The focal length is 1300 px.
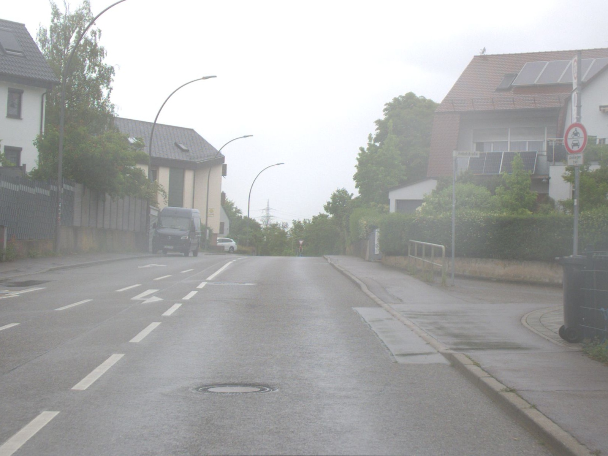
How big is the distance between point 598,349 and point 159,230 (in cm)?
5982

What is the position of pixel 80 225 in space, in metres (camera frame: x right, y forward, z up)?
(-8.85, 51.55, 0.09)

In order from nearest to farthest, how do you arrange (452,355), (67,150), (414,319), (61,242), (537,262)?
(452,355), (414,319), (537,262), (61,242), (67,150)

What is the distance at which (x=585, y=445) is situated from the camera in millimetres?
8394

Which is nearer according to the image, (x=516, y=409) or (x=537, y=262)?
(x=516, y=409)

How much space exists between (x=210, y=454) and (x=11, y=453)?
1.27 metres

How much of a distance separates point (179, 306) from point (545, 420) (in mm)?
13277

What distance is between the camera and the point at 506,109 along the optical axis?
6226cm

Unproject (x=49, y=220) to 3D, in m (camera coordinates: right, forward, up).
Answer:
(-8.96, 45.76, 0.24)

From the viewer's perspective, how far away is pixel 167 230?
69397mm

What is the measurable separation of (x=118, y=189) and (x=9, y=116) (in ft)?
21.8

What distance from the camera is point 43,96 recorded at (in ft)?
201

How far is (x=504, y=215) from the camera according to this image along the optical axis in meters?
39.3

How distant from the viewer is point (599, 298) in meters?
14.1

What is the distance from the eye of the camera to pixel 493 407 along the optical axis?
34.8 ft

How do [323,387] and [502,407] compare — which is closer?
[502,407]

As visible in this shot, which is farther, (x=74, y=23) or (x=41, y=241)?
(x=74, y=23)

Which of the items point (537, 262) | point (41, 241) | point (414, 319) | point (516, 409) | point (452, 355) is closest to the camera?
point (516, 409)

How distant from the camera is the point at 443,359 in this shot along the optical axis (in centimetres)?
1427

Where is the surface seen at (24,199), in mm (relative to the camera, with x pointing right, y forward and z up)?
(-8974, 41634, 914)

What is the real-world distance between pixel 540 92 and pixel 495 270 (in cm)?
2485

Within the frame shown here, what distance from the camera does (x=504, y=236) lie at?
39.2 meters

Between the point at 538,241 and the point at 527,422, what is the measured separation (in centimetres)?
2981
